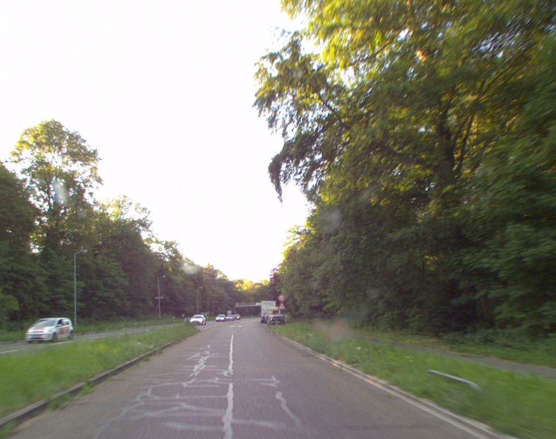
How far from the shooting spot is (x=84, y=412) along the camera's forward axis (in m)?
6.07

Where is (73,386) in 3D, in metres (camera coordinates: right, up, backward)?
(-4.11, -3.25, -7.80)

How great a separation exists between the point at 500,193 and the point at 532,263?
218 cm

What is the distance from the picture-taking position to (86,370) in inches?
357

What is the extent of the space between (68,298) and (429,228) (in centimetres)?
4034

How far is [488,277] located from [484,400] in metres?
11.6

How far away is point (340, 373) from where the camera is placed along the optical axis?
10.7m

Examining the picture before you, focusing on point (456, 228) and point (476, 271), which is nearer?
point (476, 271)

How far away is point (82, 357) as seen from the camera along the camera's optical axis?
9914 millimetres

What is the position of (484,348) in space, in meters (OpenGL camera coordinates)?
(6.94, -4.38, -14.98)

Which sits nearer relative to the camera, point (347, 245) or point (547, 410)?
point (547, 410)

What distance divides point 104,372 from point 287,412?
5.90 metres

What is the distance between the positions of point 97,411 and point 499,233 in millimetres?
13048

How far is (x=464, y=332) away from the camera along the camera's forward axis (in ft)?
61.0

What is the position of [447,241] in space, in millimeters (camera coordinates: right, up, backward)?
(6196, -924, -17113)

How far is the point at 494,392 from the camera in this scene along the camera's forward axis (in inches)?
217

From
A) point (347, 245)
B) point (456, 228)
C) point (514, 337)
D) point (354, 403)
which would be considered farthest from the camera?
point (347, 245)

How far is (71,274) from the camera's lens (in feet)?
149

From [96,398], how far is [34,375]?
120 centimetres

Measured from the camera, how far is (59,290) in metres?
42.5

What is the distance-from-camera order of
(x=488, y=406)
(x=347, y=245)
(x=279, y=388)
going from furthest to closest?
(x=347, y=245), (x=279, y=388), (x=488, y=406)

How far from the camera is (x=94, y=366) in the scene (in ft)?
32.0

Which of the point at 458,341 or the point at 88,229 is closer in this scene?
the point at 458,341
